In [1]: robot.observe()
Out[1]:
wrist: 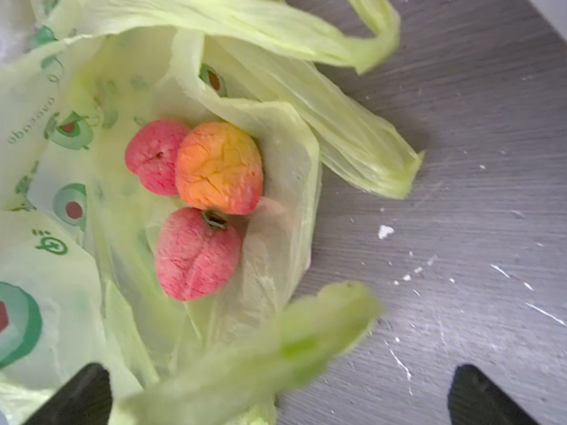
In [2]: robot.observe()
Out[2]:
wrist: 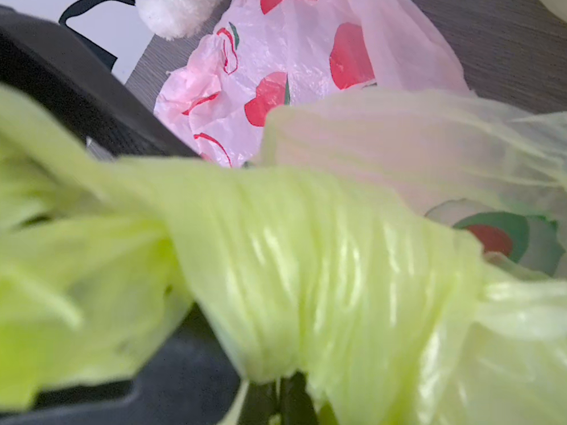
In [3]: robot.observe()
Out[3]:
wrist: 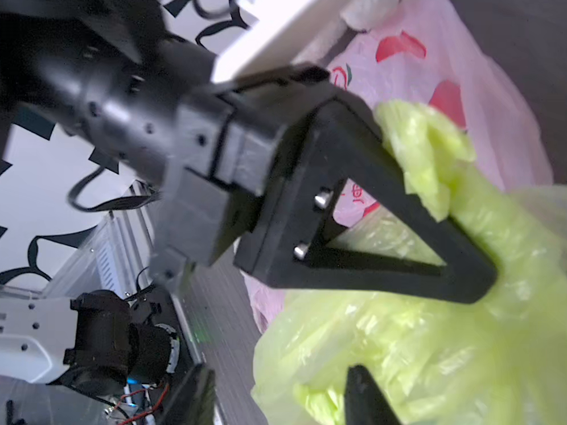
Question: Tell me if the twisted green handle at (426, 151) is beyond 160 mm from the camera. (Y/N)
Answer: N.

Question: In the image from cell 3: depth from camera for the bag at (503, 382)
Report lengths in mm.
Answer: The scene depth at the bag at (503, 382) is 134 mm.

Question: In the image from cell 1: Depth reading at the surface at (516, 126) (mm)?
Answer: The surface at (516, 126) sits 181 mm from the camera.

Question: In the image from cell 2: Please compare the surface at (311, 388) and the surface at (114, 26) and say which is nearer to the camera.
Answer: Between the surface at (311, 388) and the surface at (114, 26), the one closer to the camera is the surface at (311, 388).

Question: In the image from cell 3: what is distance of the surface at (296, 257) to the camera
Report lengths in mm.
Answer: The surface at (296, 257) sits 136 mm from the camera.

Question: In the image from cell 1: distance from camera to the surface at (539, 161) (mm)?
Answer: The surface at (539, 161) is at a depth of 177 mm.

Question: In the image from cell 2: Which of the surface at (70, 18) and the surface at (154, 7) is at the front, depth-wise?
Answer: Looking at the surface at (70, 18) and the surface at (154, 7), what sits nearer the lens is the surface at (154, 7).

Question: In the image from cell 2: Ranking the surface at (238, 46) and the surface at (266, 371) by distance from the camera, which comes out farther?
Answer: Out of the surface at (238, 46) and the surface at (266, 371), the one further from the camera is the surface at (238, 46).

